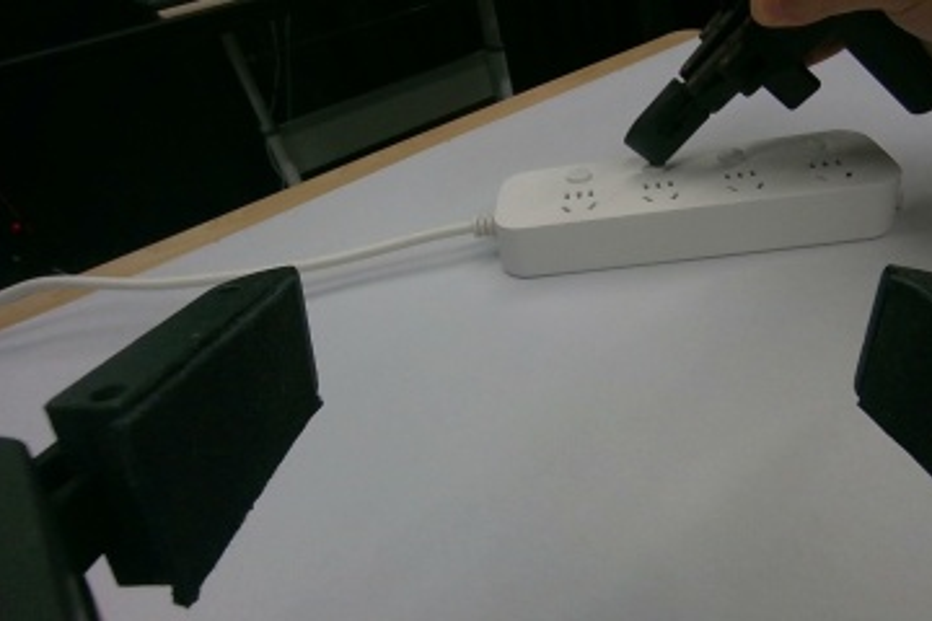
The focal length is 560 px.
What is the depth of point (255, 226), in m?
0.435
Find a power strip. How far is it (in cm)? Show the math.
Location: (796, 190)
Endpoints: (494, 226), (898, 179)
Apparent size = sqrt((898 - 494)^2 + (226 - 179)^2) = 407 px
Actual size ≈ 19.7 cm
Depth = focal length * actual size / apparent size = 560 * 19.7 / 407 = 27.1 cm
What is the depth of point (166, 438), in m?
0.060
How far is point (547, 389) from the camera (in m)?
0.240
